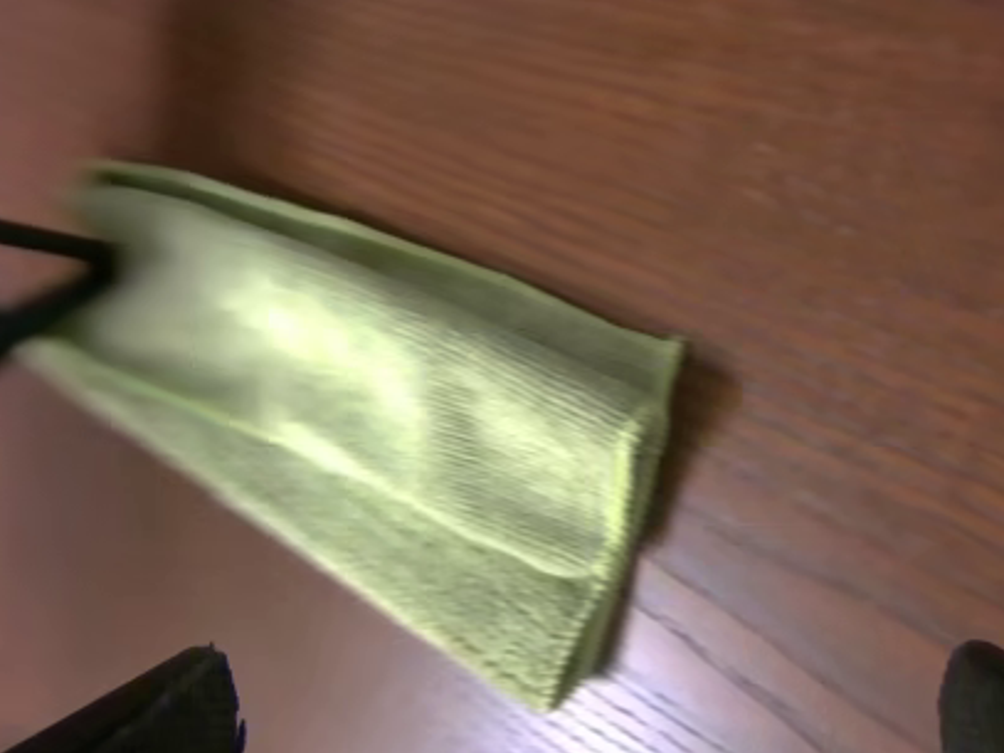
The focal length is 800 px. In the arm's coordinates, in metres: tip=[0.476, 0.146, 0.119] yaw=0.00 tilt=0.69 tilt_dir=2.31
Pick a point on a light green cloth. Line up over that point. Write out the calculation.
Light green cloth: pixel (400, 406)
Going straight down, the gripper lands at: (820, 577)
Gap right in the picture ≈ -0.129 m
Gap up in the picture ≈ 0.047 m
Picture right, in the arm's axes = (cos(yaw), sin(yaw)) = (cos(0.00), sin(0.00)) = (1.000, 0.000)
Picture up, in the arm's axes = (-sin(yaw), cos(yaw)) = (0.000, 1.000)
Move = gap right × picture right + gap up × picture up = -0.129 × (1.000, 0.000) + 0.047 × (0.000, 1.000) = (-0.129, 0.047) m
Goal = tip + move = (0.476, 0.146) + (-0.129, 0.047) = (0.347, 0.193) m
Length of the move = √((-0.129)² + 0.047²) = 0.137 m
Lined up already (within 0.02 m)? 0.137 ≥ 0.02, so no
